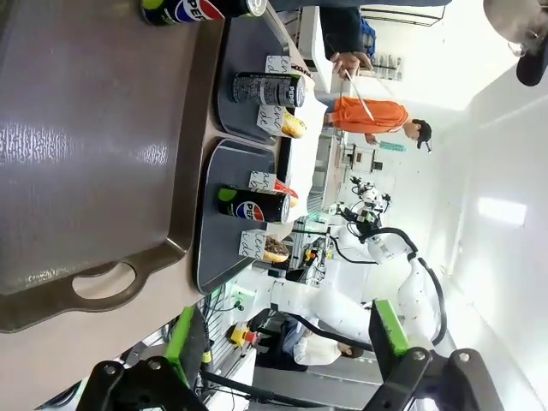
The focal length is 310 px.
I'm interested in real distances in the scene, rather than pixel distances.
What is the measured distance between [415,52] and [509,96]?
2217 millimetres

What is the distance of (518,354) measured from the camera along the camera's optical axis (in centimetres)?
170.8

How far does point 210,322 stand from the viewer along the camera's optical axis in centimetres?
89.2

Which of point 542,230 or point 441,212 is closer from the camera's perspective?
point 542,230

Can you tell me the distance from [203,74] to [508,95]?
3527 mm

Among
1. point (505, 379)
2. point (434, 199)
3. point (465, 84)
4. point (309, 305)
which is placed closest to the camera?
point (309, 305)

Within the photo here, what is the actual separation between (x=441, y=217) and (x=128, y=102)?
4623 millimetres

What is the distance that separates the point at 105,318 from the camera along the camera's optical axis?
0.932ft

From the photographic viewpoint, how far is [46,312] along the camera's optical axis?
189 millimetres

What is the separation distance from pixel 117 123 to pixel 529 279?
280.3 centimetres

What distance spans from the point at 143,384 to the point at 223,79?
1.462 ft

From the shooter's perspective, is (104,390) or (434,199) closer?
(104,390)

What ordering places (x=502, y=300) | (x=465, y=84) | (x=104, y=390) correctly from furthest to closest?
(x=465, y=84), (x=502, y=300), (x=104, y=390)

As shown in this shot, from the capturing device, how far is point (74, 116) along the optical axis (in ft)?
0.691

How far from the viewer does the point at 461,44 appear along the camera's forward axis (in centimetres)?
352.2

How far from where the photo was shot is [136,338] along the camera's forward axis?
338 mm

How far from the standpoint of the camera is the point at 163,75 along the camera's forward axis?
1.021ft

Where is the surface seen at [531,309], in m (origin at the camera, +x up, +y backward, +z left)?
(-0.780, -1.727, -2.011)

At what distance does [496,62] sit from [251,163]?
3.888 metres

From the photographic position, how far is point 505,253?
2.319 m

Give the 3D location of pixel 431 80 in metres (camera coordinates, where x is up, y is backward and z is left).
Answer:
(2.052, -4.203, -2.512)

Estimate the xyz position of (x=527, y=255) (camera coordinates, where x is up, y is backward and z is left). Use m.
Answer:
(-0.382, -1.945, -2.115)

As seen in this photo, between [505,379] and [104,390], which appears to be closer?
[104,390]
